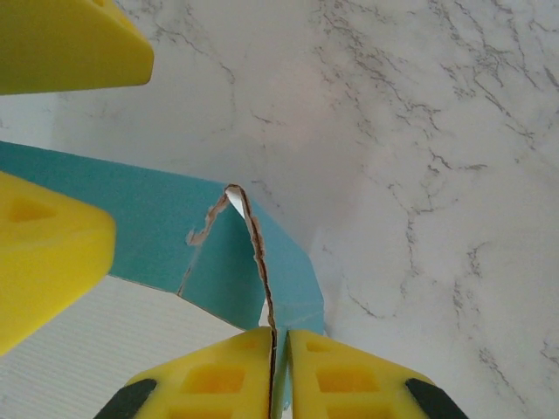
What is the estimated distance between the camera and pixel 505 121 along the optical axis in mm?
184

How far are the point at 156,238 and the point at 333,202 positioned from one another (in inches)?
5.44

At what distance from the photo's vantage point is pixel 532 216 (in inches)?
6.97

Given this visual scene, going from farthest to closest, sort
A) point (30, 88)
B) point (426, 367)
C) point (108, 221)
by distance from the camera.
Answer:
point (426, 367), point (30, 88), point (108, 221)

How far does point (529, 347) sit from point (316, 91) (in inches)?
7.11

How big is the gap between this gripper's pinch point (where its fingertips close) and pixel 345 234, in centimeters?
11.4

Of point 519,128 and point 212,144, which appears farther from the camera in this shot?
point 212,144

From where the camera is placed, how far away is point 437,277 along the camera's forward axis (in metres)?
0.185

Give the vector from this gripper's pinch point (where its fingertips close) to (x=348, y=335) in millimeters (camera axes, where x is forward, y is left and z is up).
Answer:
(100, -39, -33)

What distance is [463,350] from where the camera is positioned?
17.9 cm

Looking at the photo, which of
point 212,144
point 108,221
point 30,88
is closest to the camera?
point 108,221

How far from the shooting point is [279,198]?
0.688 feet

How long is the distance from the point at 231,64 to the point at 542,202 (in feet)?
0.653

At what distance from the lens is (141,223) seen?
80 mm

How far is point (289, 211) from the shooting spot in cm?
20.7

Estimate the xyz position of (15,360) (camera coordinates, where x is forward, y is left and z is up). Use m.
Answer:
(0.244, 0.189, -0.106)

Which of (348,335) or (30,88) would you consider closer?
(30,88)

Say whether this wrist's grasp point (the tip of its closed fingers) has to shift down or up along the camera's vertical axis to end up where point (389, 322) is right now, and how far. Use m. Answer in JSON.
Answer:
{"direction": "down", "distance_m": 0.025}

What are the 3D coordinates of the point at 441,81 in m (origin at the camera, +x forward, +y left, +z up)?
(0.194, -0.092, 0.074)

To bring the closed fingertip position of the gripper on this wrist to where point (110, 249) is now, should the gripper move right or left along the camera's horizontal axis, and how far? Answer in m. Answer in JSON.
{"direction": "left", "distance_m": 0.032}

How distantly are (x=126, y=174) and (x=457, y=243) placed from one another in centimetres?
16.8

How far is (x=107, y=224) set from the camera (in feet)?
0.204

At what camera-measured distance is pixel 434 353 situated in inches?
7.15

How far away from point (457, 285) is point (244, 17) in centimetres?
21.1

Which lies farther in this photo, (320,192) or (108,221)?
(320,192)

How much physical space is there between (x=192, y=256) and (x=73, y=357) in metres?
0.219

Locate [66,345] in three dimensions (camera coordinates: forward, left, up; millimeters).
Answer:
(235, 147, -92)
